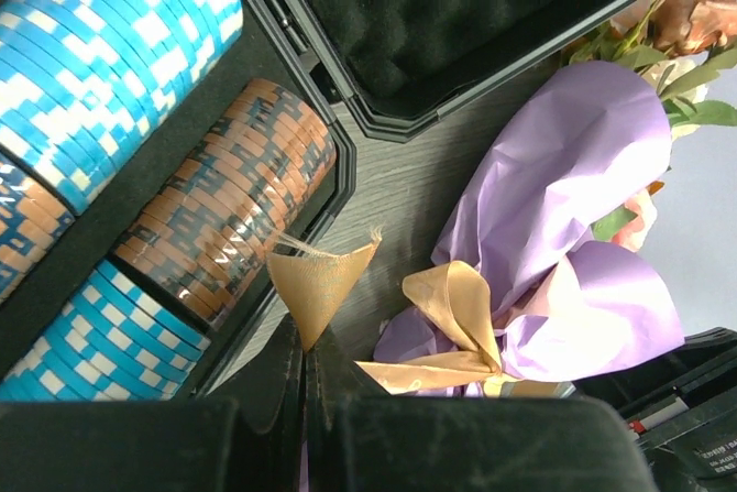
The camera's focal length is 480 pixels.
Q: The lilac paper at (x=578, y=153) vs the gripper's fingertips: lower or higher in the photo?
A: Higher.
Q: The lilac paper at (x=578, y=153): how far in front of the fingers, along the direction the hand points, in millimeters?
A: 138 millimeters.
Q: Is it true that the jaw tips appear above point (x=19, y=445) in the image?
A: Yes.
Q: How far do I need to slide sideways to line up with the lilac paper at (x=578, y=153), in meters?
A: 0.155 meters right.
